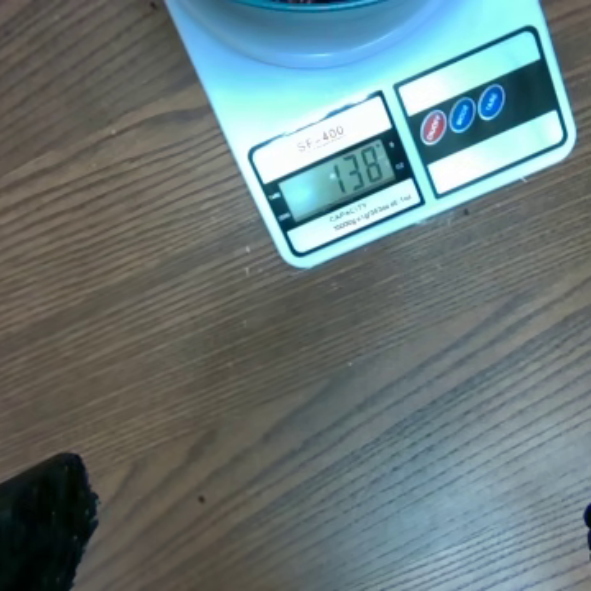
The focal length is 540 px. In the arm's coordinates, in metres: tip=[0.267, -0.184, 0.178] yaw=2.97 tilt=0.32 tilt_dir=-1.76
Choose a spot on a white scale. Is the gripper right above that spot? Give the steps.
White scale: at (480, 161)
Going straight down, the gripper lands at: (350, 312)
Offset right in the image: about 0.061 m
Offset up in the image: about 0.077 m
Image right, in the arm's axes = (cos(yaw), sin(yaw)) = (cos(2.97), sin(2.97)) = (-0.985, 0.171)
Image up, in the arm's axes = (-sin(yaw), cos(yaw)) = (-0.171, -0.985)
Move = offset right * image right + offset up * image up = 0.061 * (-0.985, 0.171) + 0.077 * (-0.171, -0.985) = (-0.073, -0.065) m
New position = tip + move = (0.267, -0.184) + (-0.073, -0.065) = (0.194, -0.249) m
Distance to move = sqrt((-0.073)^2 + (-0.065)^2) = 0.098 m
Lined up (within 0.02 m)? 0.098 >= 0.02, so no
